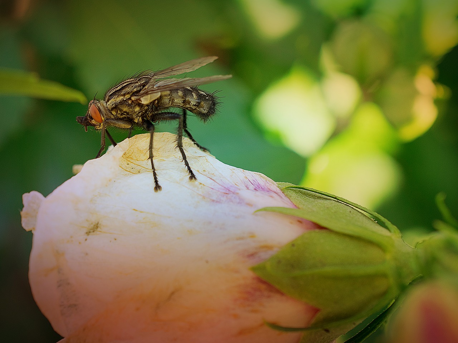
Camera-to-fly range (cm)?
Close to 5.3 cm.
